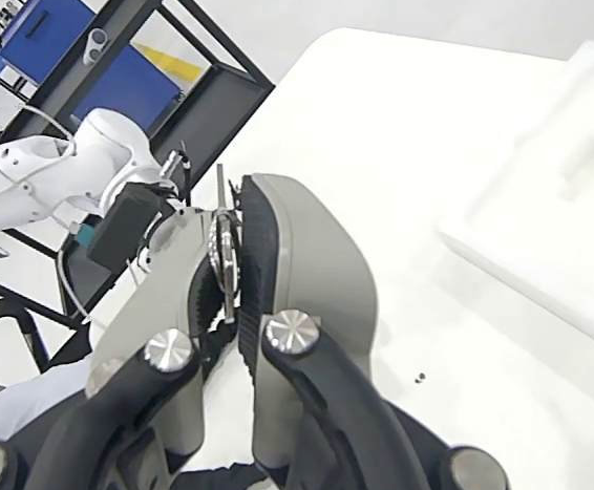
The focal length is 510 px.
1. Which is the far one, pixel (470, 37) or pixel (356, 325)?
pixel (470, 37)
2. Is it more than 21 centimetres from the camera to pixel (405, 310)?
yes
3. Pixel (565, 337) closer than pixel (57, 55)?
yes
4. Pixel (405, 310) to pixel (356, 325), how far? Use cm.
36.8
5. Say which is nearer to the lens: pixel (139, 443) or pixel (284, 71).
pixel (139, 443)
